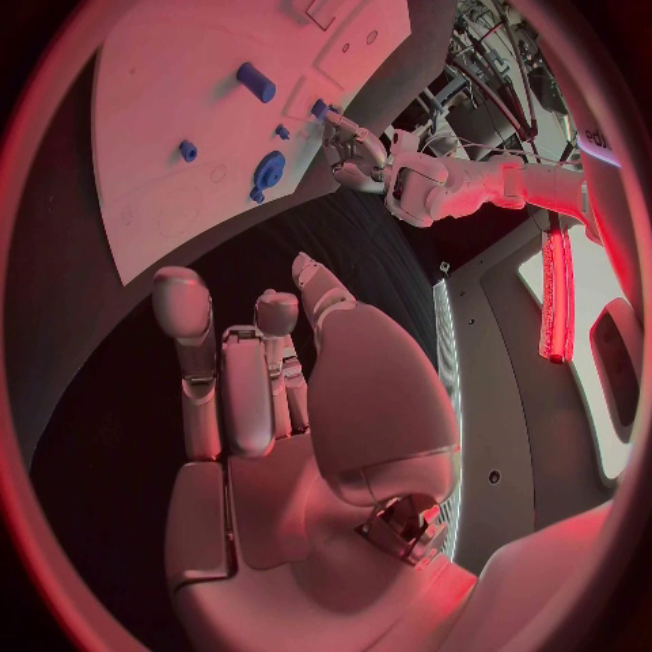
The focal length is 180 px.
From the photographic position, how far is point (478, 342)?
1.353 meters

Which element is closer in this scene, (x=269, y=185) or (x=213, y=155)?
(x=213, y=155)

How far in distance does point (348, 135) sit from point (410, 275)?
1.970 m

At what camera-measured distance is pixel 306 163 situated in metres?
0.333

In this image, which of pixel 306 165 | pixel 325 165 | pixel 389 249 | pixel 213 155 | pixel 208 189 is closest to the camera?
pixel 213 155

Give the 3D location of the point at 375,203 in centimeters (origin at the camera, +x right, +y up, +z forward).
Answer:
(68.1, 123.4, 204.2)

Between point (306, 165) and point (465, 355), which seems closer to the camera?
point (306, 165)

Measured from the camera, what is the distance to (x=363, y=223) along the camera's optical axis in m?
1.611

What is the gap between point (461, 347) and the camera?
4.903 ft

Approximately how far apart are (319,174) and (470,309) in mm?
2091

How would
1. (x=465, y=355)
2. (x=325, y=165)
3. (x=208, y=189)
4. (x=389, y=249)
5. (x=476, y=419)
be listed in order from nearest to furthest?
(x=208, y=189) → (x=325, y=165) → (x=476, y=419) → (x=465, y=355) → (x=389, y=249)

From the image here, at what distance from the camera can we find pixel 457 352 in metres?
1.493

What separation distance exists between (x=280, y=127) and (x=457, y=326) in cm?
215.7

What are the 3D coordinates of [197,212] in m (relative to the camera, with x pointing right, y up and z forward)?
(-0.162, 0.119, 0.189)

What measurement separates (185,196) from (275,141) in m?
0.141

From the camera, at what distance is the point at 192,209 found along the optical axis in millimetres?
177

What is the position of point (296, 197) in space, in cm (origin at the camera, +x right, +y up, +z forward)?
(-6.9, 28.7, 46.1)

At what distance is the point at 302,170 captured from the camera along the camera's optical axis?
0.345 m

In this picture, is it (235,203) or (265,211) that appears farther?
(265,211)

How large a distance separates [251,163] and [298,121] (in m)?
0.087

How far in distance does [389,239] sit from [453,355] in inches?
46.79

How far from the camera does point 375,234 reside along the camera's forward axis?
1698 millimetres

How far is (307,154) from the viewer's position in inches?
11.96
